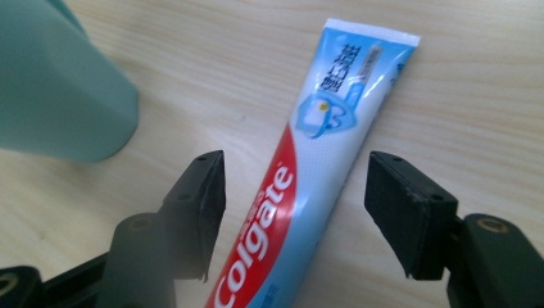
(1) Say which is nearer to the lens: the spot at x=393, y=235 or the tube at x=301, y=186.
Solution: spot at x=393, y=235
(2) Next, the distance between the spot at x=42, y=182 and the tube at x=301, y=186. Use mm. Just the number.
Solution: 197
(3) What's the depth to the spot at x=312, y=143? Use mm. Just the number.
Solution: 140
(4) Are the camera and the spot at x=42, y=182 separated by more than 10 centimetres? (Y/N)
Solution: Y
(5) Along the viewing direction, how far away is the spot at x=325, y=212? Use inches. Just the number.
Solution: 5.3
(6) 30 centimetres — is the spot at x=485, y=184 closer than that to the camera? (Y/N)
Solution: Y
